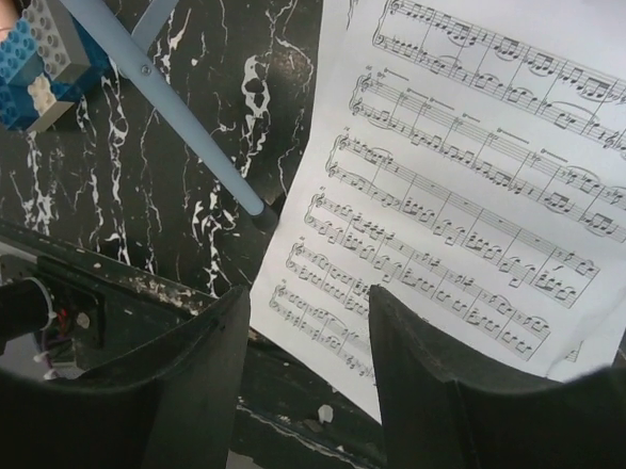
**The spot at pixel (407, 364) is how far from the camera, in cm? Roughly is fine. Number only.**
9

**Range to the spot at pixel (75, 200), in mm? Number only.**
445

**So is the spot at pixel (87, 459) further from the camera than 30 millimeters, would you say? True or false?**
true

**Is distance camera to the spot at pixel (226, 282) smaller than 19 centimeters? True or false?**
false

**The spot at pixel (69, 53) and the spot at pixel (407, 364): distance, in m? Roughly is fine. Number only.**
0.39

